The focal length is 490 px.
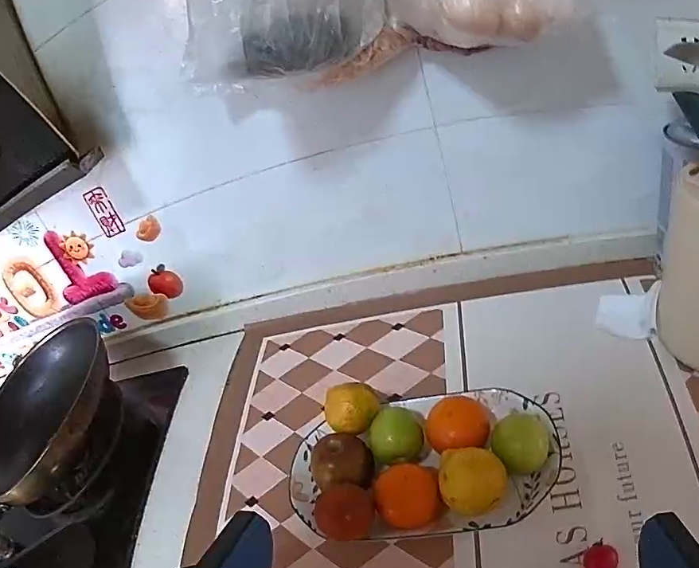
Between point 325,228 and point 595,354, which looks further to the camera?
point 325,228

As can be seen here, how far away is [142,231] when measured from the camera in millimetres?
679

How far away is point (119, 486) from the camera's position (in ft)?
1.953

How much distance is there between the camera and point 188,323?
0.774 meters

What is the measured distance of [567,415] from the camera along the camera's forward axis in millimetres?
461

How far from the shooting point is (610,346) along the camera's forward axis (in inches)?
20.10

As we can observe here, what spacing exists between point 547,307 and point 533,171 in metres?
0.175

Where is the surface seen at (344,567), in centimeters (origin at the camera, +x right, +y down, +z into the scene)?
(-1.5, 26.6, 41.5)

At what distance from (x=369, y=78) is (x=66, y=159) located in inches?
14.32

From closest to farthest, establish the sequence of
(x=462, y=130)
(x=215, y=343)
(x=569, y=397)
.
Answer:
(x=569, y=397) → (x=462, y=130) → (x=215, y=343)

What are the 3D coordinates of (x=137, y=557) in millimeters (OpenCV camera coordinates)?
(-282, 313, 502)

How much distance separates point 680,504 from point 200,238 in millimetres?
670

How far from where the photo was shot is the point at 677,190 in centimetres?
39.7

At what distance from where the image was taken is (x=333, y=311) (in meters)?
0.722

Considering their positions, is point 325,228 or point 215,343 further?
point 215,343

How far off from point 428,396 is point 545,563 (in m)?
0.215

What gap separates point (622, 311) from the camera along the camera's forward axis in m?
0.531

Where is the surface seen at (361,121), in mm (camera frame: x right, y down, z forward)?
(7, -191, 556)

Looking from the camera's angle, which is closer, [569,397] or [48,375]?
[569,397]

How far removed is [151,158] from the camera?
0.604 metres

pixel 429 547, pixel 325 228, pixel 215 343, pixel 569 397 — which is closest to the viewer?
pixel 429 547

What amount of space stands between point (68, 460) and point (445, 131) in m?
0.601

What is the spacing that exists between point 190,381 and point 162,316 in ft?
0.449
